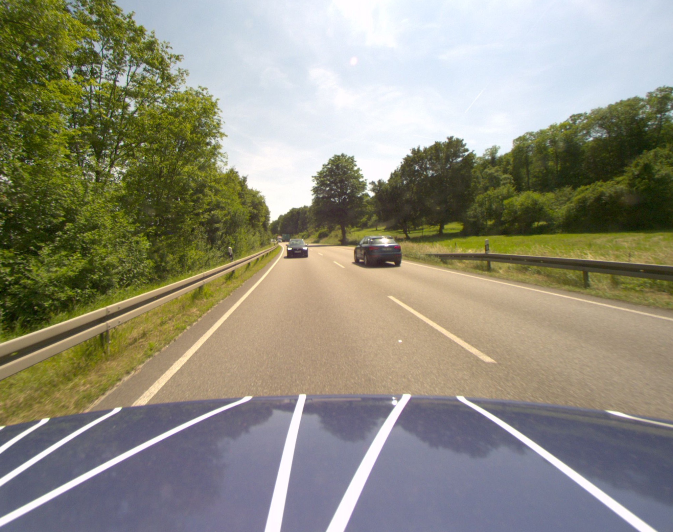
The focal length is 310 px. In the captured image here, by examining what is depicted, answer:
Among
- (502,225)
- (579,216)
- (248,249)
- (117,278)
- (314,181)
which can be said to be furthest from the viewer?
(314,181)

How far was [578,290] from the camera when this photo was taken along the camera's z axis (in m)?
8.71

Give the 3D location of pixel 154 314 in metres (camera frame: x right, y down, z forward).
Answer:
(-3.10, 0.82, 4.98)

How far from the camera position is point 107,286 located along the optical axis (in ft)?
26.6

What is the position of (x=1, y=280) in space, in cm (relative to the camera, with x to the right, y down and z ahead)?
(-584, 26, 478)

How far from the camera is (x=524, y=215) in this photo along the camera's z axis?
4570cm

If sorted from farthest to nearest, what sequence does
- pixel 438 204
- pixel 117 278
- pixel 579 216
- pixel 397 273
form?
pixel 438 204 > pixel 579 216 > pixel 397 273 > pixel 117 278

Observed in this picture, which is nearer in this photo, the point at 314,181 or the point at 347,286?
the point at 347,286

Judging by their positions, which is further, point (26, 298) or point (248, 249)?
point (248, 249)

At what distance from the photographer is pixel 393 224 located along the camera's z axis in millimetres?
63902

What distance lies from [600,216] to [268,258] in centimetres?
4010

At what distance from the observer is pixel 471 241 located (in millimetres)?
41215

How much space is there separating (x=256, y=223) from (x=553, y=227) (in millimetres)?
41157

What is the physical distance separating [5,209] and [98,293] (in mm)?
3392

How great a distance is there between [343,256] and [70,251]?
1960cm

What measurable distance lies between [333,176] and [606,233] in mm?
42313

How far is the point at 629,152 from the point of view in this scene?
79810 millimetres

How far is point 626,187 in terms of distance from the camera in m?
38.3

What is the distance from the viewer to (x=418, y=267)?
43.9 ft

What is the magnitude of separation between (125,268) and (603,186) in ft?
166

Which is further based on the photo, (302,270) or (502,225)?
(502,225)

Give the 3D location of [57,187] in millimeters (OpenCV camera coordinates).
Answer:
(-6704, -1866, 6555)

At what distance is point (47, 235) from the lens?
21.9 feet
